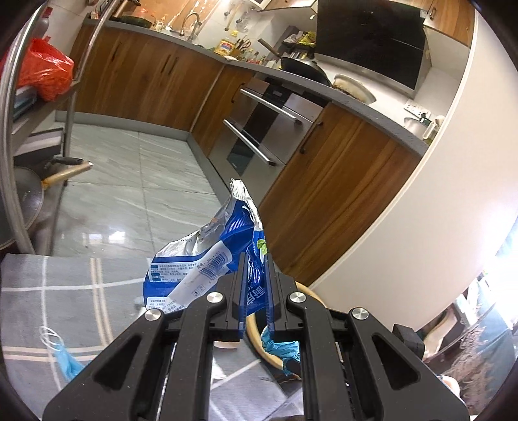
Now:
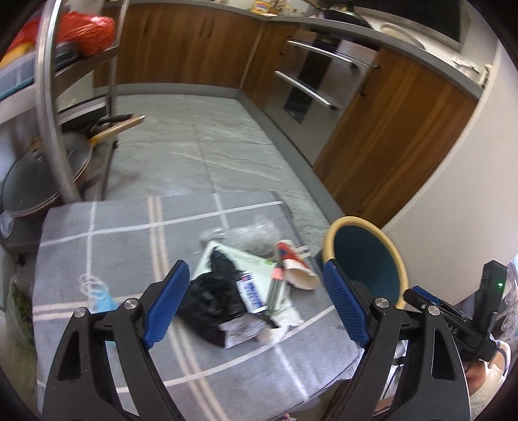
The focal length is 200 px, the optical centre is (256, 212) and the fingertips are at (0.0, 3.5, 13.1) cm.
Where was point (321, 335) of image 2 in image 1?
[246, 385]
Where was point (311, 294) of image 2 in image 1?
[233, 352]
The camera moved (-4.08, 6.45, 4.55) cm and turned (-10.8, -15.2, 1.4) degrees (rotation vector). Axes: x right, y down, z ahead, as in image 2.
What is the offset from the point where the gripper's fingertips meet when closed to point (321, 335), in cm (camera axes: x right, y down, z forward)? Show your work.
Same point in image 1: (246, 385)
Lens distortion: too large to triangulate
Estimated depth ≈ 26.6 cm
Right of the camera ≈ 10.5 cm
Down from the camera ≈ 19.8 cm
Offset = (right, down, depth) - fingertips = (10.5, 19.8, 26.6) - (0.0, 3.5, 13.1) = (10.5, 16.3, 13.5) cm
Between the fingers? no
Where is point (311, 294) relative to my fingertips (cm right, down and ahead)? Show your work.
Same point in image 1: (233, 352)
Lens distortion: too large to triangulate
Estimated depth ≈ 31.3 cm
Right of the camera ≈ 9.4 cm
Down from the camera ≈ 14.0 cm
Offset = (right, down, depth) - fingertips = (9.4, 14.0, 31.3) - (0.0, 3.5, 13.1) = (9.4, 10.5, 18.2) cm
Between the fingers? no
